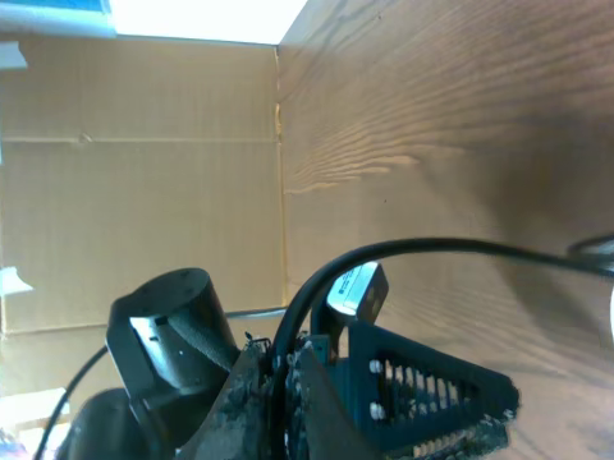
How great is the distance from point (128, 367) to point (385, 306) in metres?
0.38

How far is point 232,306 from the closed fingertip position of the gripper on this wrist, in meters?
0.86

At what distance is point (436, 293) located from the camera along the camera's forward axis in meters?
0.45

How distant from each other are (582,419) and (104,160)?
860mm

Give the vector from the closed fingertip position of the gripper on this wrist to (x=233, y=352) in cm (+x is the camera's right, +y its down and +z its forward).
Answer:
(-3.7, 4.1, 16.0)

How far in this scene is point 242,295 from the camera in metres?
0.94

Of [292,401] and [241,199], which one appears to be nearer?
[292,401]

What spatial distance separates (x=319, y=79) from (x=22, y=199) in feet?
2.08

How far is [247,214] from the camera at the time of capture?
0.93m

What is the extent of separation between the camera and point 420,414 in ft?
0.64

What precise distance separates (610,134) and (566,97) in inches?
1.68

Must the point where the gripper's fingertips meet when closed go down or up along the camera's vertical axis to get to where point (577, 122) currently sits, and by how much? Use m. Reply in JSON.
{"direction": "up", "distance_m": 0.108}

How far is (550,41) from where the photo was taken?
1.031 ft

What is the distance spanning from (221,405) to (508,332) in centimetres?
35.6

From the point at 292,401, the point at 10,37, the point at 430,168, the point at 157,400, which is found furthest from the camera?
the point at 10,37

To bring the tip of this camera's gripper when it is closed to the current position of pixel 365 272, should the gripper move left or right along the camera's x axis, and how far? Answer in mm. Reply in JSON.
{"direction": "right", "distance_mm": 48}

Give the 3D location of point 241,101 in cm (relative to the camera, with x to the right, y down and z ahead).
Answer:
(-15.0, -28.9, 92.2)

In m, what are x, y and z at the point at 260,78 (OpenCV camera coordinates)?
(-0.108, -0.345, 0.934)

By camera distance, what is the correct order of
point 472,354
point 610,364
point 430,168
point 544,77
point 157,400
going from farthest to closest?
point 430,168 → point 472,354 → point 544,77 → point 610,364 → point 157,400

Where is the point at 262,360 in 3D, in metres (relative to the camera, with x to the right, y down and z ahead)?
(-0.009, 0.026, 0.083)

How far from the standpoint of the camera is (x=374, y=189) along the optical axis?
1.854ft

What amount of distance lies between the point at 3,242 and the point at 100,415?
71.1cm

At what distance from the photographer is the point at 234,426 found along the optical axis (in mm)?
59

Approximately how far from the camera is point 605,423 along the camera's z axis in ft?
0.96

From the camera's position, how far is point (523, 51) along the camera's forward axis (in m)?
0.34

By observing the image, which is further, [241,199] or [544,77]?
[241,199]

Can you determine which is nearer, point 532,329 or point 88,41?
point 532,329
